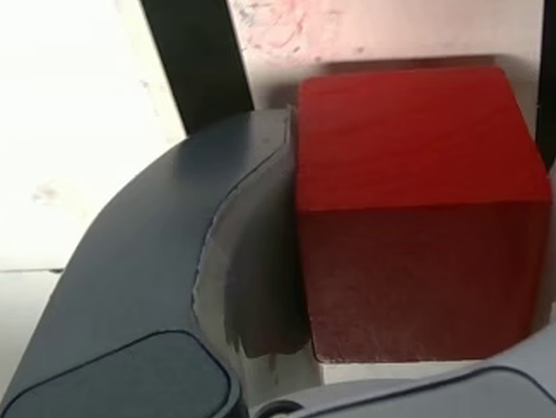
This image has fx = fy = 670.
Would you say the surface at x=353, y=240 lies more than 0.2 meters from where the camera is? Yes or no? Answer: no
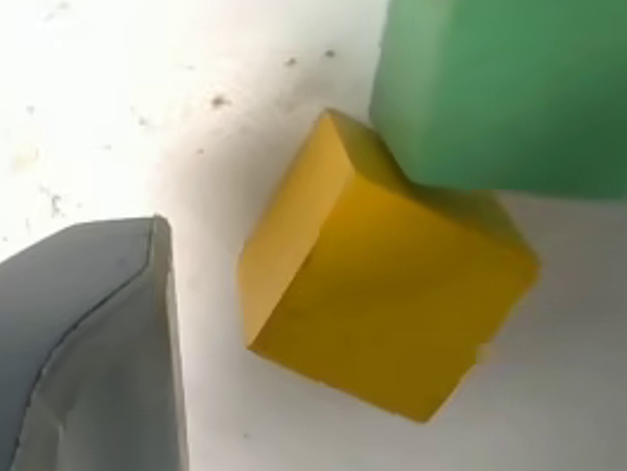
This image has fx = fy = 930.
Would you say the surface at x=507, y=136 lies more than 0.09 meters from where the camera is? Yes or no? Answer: yes
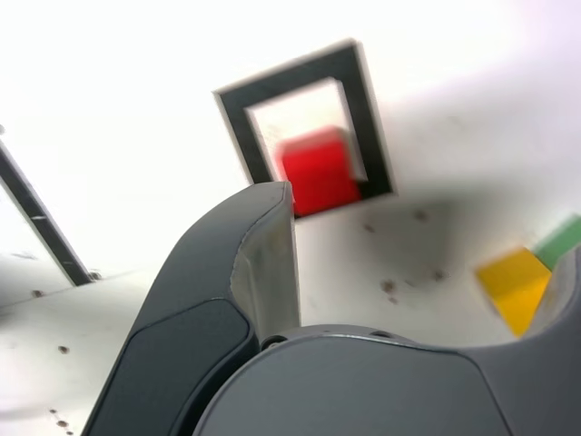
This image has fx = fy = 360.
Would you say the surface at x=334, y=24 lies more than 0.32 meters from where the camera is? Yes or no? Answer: no
